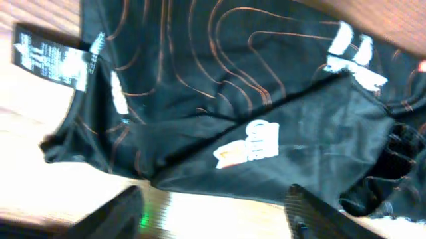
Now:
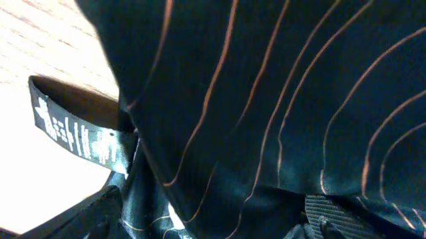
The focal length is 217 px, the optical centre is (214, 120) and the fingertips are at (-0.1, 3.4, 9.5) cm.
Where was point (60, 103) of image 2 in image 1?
[38, 34]
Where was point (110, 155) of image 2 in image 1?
[73, 73]
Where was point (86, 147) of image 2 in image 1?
[56, 68]
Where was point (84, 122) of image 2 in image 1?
[56, 44]
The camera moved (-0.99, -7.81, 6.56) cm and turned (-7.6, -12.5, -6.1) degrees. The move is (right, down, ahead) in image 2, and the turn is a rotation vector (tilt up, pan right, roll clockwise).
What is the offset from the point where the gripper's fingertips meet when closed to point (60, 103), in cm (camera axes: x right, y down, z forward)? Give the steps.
In image 1: (38, 34)
Lens distortion: small
Corrected for the turn = (38, 34) rotated by (7.6, 12.5, 6.1) degrees = (108, -2)
Disparity in y = -2 − 103 = -105 px
Pixels from centre = -2 − 120 = -122 px
Depth = (focal length × move down − pixels from centre × move ahead) ÷ disparity = (217 × (-7.81) − (-122) × 6.56) ÷ (-105) = (-1694.77 − (-800.32)) ÷ (-105) = -894.45 ÷ (-105) = 8.5 cm
Right of the camera = (x − centre x) × depth ÷ focal length = (60 − 214) × 8.5 ÷ 217 = -6.0 cm
Down from the camera = (y − centre y) × depth ÷ focal length = (103 − 120) × 8.5 ÷ 217 = -0.7 cm
Offset = (right, down, depth) − fingertips = (-6.0, -0.7, 8.5) − (-0.1, 3.4, 9.5) = (-5.9, -4.1, -1.0) cm
If I closed now, would that point be between the fingertips? no
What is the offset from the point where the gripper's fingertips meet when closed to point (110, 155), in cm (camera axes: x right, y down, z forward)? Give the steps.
In image 1: (73, 73)
Lens distortion: small
Corrected for the turn = (73, 73) rotated by (7.6, 12.5, 6.1) degrees = (135, 37)
Disparity in y = 37 − 155 = -118 px
Pixels from centre = 37 − 120 = -83 px
Depth = (focal length × move down − pixels from centre × move ahead) ÷ disparity = (217 × (-7.81) − (-83) × 6.56) ÷ (-118) = (-1694.77 − (-544.48)) ÷ (-118) = -1150.29 ÷ (-118) = 9.7 cm
Right of the camera = (x − centre x) × depth ÷ focal length = (110 − 214) × 9.7 ÷ 217 = -4.6 cm
Down from the camera = (y − centre y) × depth ÷ focal length = (155 − 120) × 9.7 ÷ 217 = 1.6 cm
Offset = (right, down, depth) − fingertips = (-4.6, 1.6, 9.7) − (-0.1, 3.4, 9.5) = (-4.5, -1.8, 0.2) cm
If I closed now, would that point be between the fingertips? maybe
